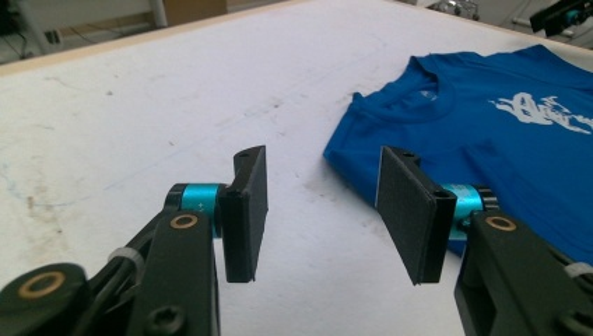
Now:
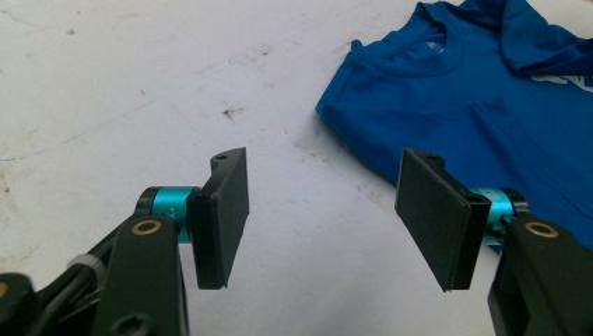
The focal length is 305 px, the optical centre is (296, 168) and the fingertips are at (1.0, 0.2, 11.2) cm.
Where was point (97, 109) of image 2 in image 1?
[133, 159]
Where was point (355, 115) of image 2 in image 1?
[359, 159]
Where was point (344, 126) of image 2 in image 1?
[349, 170]
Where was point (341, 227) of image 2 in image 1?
[349, 260]
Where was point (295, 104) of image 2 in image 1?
[304, 150]
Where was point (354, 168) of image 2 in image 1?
[359, 207]
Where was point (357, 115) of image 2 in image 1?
[360, 159]
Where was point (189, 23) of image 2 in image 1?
[209, 81]
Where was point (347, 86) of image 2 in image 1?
[350, 134]
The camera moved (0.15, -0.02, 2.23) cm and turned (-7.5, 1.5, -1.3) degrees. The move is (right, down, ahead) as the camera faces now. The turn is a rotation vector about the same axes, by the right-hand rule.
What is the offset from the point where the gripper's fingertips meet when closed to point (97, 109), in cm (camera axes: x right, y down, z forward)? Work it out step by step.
In image 1: (133, 159)
Lens distortion: small
With the camera's turn undone = (133, 159) rotated by (7.5, -1.5, 1.3) degrees = (121, 114)
Parallax in x = 121 - 97 = 24 px
Pixels from centre = 121 - 296 = -175 px
Depth = (focal length * move right - pixels from centre * move ahead) / parallax = (305 * 0.15 - (-175) * 2.23) / 24 = (45.75 - (-390.25)) / 24 = 436 / 24 = 18.2 cm
Right of the camera ≈ -12.1 cm
Down from the camera ≈ -3.5 cm
From the fingertips = (right, down, depth) - fingertips = (-12.1, -3.5, 18.2) - (1.0, 0.2, 11.2) = (-13.1, -3.7, 7.0) cm
Between the fingers? no
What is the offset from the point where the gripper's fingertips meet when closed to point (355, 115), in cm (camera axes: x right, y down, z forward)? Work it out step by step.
In image 1: (359, 159)
Lens distortion: small
With the camera's turn undone = (359, 159) rotated by (7.5, -1.5, 1.3) degrees = (352, 120)
Parallax in y = 120 - 115 = 5 px, too small to triangulate
Depth by eye ≈ 16.9 cm
Right of the camera = (x - centre x) * depth / focal length = (355 - 296) * 16.9 / 305 = 3.3 cm
Down from the camera = (y - centre y) * depth / focal length = (115 - 168) * 16.9 / 305 = -2.9 cm
From the fingertips = (right, down, depth) - fingertips = (3.3, -2.9, 16.9) - (1.0, 0.2, 11.2) = (2.3, -3.1, 5.7) cm
Between the fingers? no
